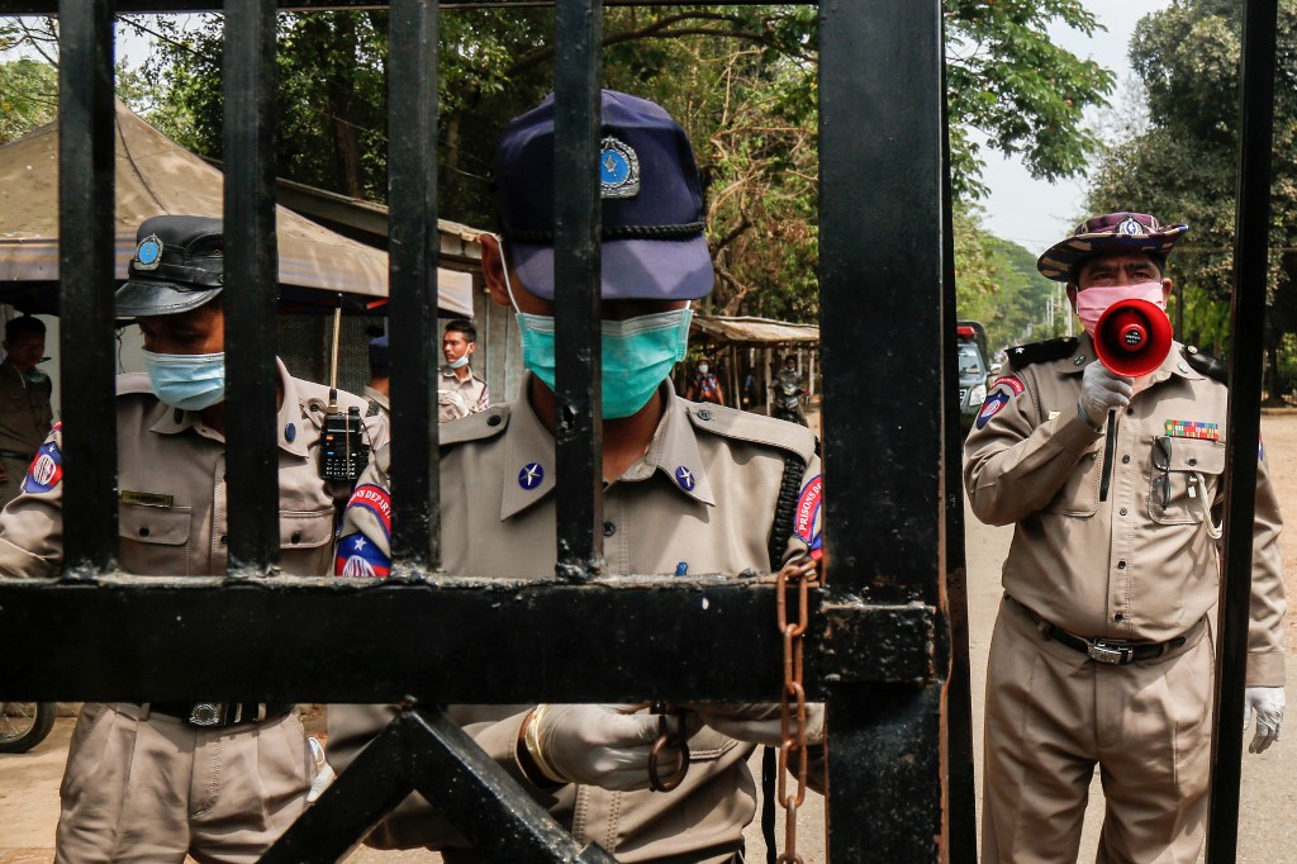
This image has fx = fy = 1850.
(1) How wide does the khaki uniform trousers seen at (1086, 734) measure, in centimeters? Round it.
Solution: 44
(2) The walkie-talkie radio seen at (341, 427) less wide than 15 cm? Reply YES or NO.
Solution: YES
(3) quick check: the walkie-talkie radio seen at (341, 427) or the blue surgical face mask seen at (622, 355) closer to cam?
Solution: blue surgical face mask
